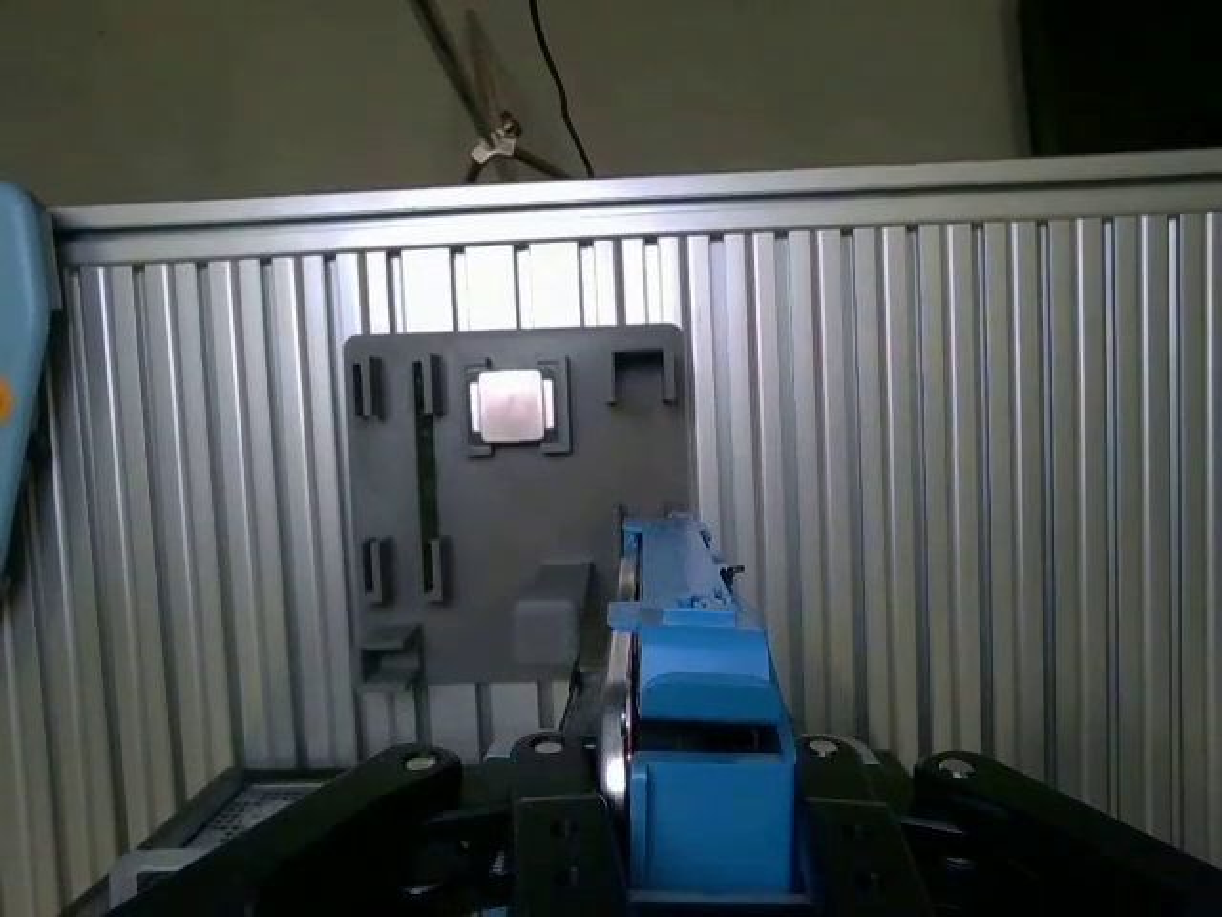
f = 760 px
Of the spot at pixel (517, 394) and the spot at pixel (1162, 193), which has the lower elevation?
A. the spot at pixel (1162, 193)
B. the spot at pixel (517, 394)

A.

